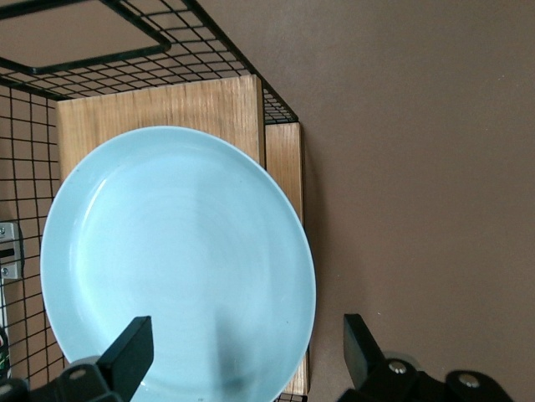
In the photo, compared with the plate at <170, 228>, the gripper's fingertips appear lower.
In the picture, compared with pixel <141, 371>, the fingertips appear higher.
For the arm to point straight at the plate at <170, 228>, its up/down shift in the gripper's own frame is 1.5 inches up.
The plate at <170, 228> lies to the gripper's left.
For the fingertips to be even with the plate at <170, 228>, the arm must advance 1.7 inches.
